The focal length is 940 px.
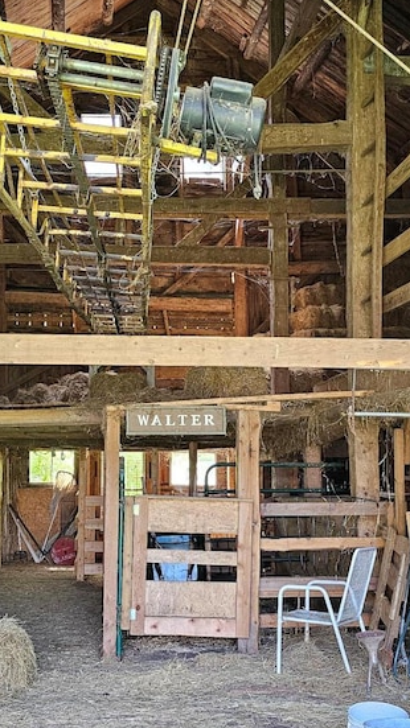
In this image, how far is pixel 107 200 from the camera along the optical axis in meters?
7.36

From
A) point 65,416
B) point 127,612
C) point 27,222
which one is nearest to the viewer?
point 27,222

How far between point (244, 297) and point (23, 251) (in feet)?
17.5

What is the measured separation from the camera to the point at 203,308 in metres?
15.9

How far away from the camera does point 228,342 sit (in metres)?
5.56

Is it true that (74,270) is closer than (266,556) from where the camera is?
Yes

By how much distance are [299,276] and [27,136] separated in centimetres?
841

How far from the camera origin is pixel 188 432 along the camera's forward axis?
8307 mm

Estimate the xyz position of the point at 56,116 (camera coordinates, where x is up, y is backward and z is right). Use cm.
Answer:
(124, -474, -75)

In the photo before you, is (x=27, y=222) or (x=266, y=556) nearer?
(x=27, y=222)

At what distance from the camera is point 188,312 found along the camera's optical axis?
16.0 metres

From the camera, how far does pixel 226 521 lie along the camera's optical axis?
25.7 ft

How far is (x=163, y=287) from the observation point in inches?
634

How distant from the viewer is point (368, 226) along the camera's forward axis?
850cm

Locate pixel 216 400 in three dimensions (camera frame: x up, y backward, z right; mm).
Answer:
(-323, -8140, 94)

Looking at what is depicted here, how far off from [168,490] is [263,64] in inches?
305

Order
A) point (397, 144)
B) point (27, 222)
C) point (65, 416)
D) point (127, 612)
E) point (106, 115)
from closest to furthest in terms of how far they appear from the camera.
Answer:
1. point (27, 222)
2. point (127, 612)
3. point (65, 416)
4. point (397, 144)
5. point (106, 115)

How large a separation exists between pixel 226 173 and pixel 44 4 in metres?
3.51

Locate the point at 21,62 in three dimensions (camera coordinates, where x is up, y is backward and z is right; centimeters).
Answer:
(440, -1375, -268)

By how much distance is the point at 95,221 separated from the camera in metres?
6.30

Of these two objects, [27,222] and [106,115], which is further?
[106,115]

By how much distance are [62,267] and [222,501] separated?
2.48 m

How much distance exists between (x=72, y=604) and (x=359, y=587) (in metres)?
5.38
